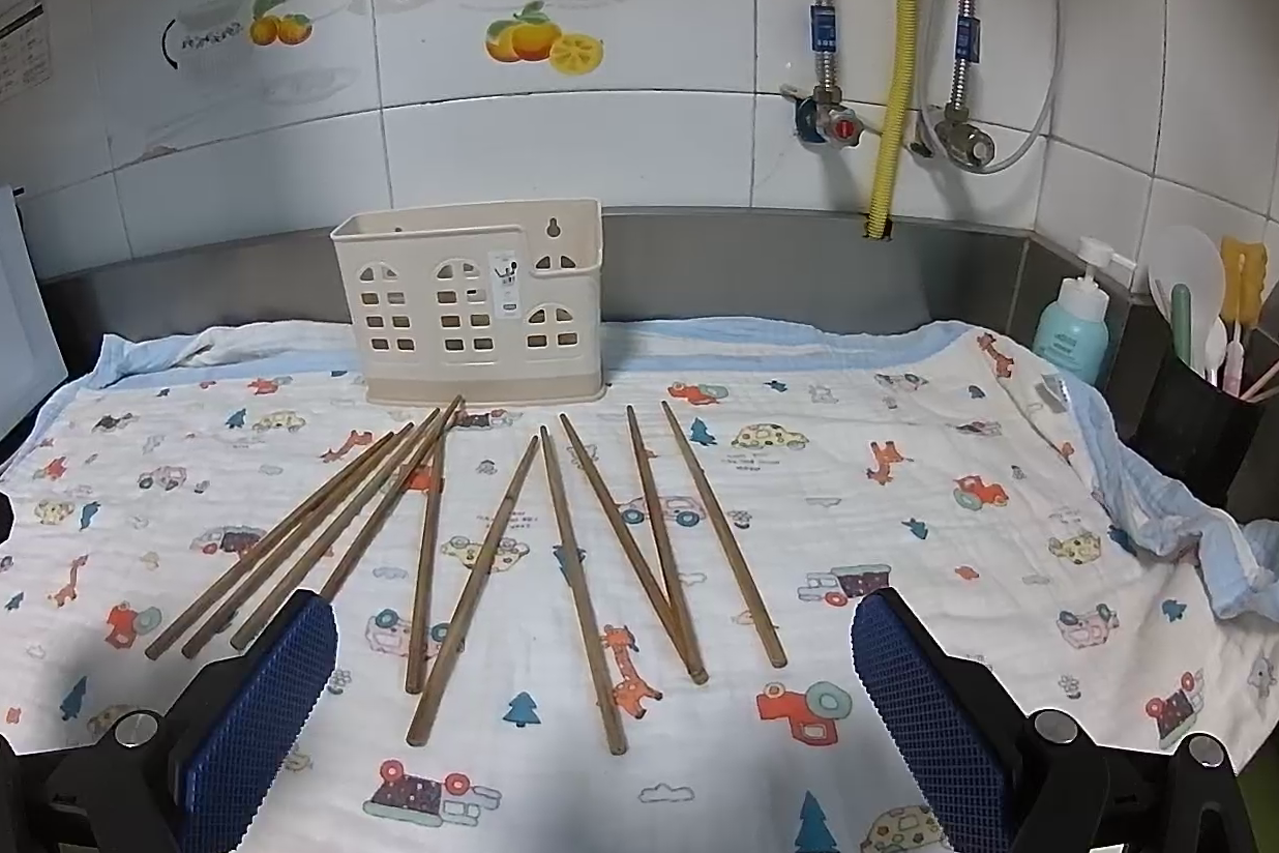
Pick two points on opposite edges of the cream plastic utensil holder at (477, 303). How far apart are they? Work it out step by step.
Physical size ≈ 15.6 cm
Edges: (466, 204), (471, 405)
Size in pixels = √((471 - 466)² + (405 - 204)²) = 201 px
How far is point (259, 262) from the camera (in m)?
0.551
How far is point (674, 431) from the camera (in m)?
0.450
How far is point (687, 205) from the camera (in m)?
0.553
